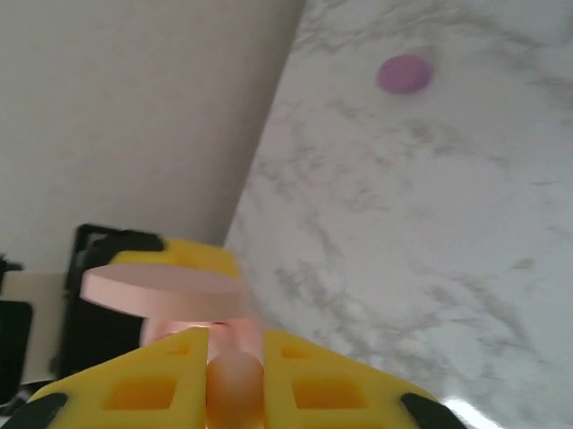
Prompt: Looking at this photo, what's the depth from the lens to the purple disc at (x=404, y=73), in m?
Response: 0.47 m.

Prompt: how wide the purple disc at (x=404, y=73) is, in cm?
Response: Around 6 cm, I'd say.

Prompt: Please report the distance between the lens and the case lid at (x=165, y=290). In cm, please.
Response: It's 11 cm away.

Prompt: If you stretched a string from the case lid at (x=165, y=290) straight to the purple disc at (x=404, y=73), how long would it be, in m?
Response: About 0.45 m.

